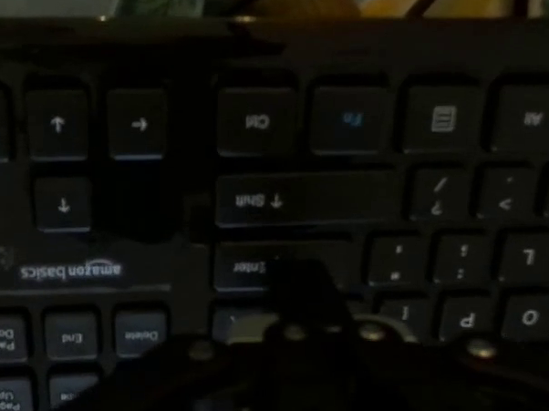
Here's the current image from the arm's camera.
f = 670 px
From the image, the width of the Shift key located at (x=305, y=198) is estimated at 14 mm.
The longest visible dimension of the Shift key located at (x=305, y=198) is 49 mm.
